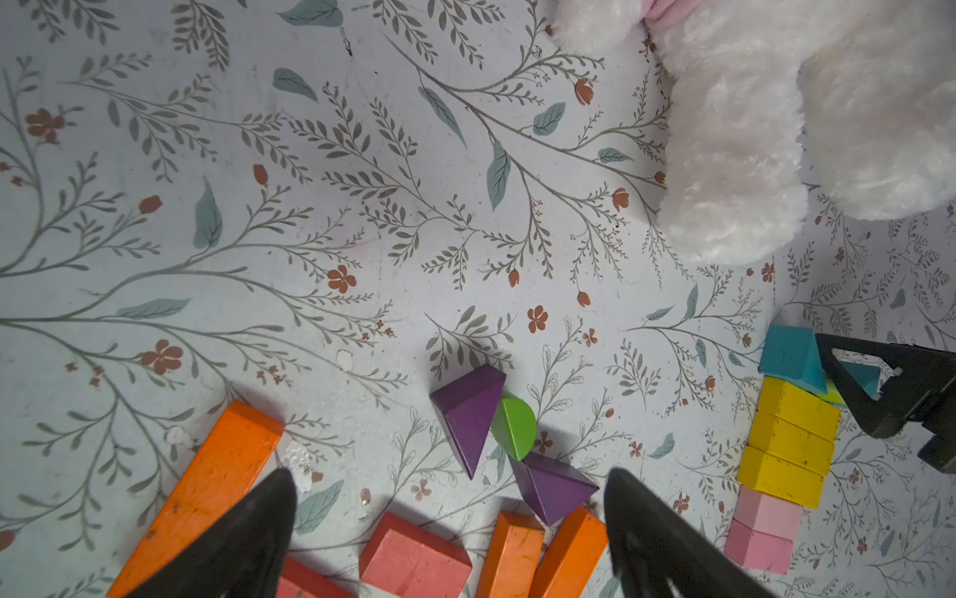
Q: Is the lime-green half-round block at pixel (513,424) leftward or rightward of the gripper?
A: Easy: right.
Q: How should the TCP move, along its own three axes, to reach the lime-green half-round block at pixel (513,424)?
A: Move 33 mm right, 59 mm down and 77 mm forward.
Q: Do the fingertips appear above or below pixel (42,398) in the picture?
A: The fingertips appear below pixel (42,398) in the picture.
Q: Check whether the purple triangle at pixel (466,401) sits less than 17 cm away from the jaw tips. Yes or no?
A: Yes
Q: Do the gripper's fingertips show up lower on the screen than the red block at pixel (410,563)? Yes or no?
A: No.
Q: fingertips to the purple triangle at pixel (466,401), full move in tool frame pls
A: In the end effector's own frame, reaching the purple triangle at pixel (466,401) takes a move of 6 mm right, 43 mm down and 77 mm forward.
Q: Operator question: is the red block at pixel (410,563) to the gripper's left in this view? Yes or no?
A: Yes
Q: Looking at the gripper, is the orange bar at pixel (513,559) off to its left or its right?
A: Right!
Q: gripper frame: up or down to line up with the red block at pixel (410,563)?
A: For pointing at the red block at pixel (410,563), the required vertical shift in the end effector's frame is down.
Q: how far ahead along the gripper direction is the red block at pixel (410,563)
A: 41 mm from the fingertips.
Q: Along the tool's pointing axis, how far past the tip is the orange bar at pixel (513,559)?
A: Roughly 53 mm.
